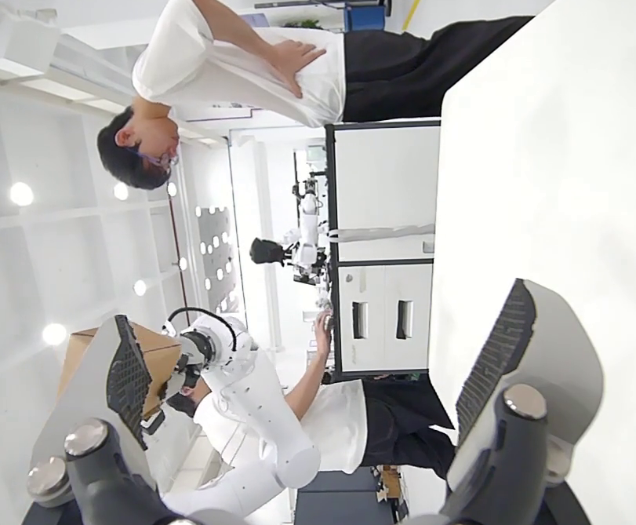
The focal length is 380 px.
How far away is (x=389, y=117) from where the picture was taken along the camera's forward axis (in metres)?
1.08

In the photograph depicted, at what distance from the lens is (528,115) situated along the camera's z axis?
1.345ft

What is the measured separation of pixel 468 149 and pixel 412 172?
379 mm

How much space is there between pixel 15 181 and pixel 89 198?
121.6 centimetres

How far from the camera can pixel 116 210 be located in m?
7.29

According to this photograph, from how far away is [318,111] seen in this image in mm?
1076

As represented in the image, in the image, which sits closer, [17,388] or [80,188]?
[17,388]

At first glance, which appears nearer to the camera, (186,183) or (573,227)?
(573,227)

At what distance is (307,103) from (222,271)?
23.245 feet

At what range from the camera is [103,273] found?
7263 millimetres

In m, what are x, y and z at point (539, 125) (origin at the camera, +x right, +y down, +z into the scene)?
(0.226, -0.140, 0.385)

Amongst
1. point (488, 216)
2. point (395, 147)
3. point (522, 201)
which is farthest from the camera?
point (395, 147)

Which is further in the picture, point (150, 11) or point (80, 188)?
point (80, 188)

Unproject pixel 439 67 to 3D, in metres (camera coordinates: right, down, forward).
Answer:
(0.324, -0.526, 1.047)

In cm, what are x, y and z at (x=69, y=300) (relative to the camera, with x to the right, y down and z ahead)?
(-456.4, 70.8, 682.5)

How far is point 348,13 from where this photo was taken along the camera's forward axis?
4875 mm

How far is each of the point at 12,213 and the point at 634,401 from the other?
8.13 m

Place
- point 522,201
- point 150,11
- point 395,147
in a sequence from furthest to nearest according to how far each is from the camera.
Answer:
point 150,11 → point 395,147 → point 522,201

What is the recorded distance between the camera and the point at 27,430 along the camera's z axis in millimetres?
6126

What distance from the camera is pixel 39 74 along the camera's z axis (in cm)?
630.9

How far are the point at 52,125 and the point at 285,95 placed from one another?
7.93 m

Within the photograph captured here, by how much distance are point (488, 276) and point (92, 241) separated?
8106 millimetres

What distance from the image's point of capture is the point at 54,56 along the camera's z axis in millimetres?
6572
